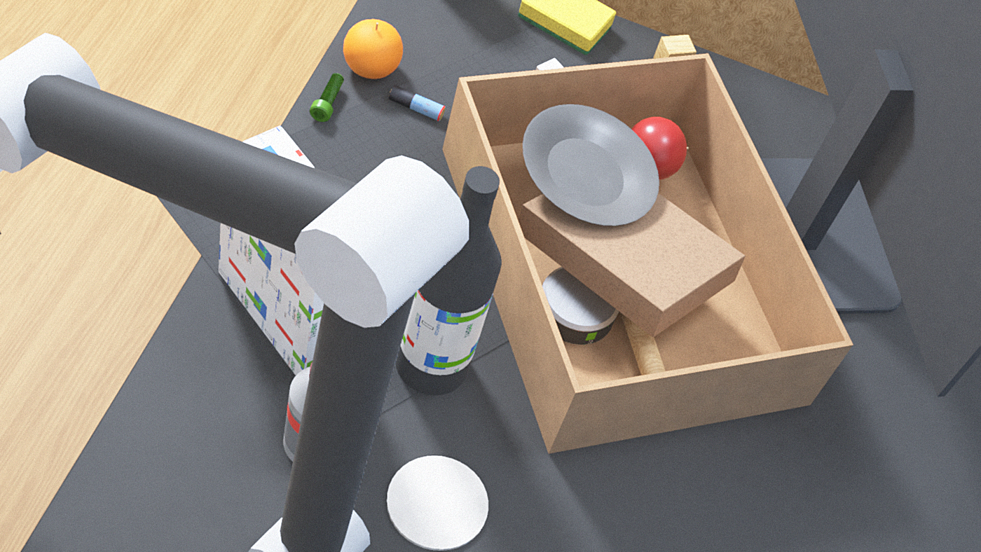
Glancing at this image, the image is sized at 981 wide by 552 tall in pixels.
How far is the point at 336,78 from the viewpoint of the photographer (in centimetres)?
164.2

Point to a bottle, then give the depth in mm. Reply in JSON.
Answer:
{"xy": [454, 300], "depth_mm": 1306}

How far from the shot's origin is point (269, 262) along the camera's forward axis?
1.35 m

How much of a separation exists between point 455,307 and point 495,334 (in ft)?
0.62

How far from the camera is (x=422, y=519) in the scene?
1.36 metres

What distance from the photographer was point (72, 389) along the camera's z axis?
7.640 feet

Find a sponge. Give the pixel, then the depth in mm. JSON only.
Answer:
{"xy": [570, 20], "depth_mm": 1753}

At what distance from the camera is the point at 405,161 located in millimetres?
855

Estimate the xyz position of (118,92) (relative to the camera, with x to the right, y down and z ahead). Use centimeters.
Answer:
(-70.7, -34.9, 270.6)

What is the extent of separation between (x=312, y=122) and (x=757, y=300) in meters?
0.54

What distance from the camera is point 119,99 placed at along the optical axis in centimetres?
97.7

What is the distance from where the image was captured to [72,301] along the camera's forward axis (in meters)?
2.42

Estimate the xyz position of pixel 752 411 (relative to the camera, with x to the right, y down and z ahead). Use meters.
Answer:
(0.273, 0.142, 1.489)

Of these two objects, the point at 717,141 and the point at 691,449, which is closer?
the point at 691,449

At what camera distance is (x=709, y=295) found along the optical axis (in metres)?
1.50

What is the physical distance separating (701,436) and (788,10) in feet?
2.30

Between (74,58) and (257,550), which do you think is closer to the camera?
(74,58)

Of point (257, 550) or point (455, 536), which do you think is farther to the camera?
point (455, 536)

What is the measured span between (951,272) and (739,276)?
0.29 metres
